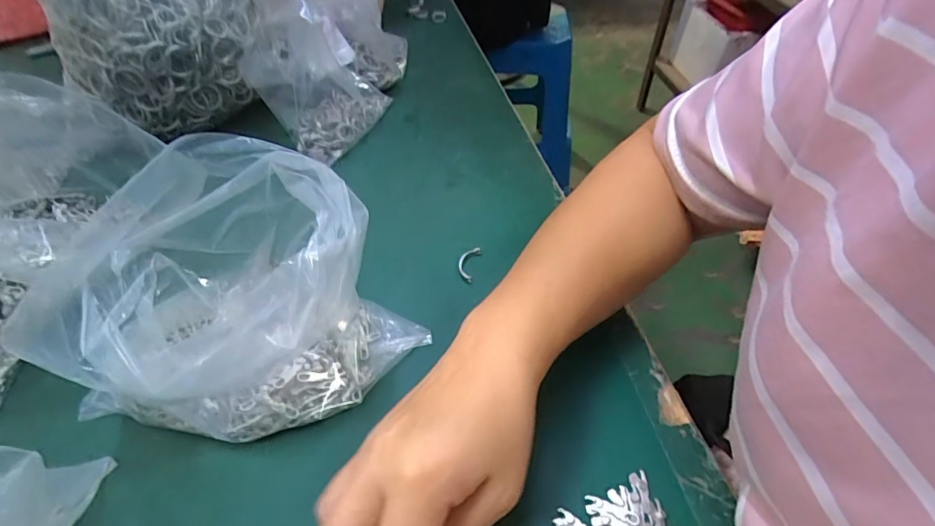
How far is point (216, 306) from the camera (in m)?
0.221
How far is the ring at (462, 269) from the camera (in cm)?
39.3
